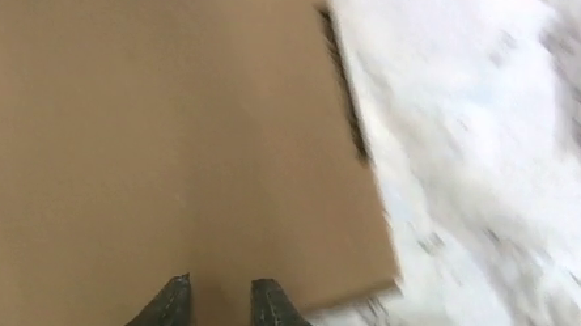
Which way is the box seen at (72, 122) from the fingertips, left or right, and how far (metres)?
Looks like 0.045 metres left.
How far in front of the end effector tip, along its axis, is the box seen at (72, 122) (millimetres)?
Something like 43 millimetres.
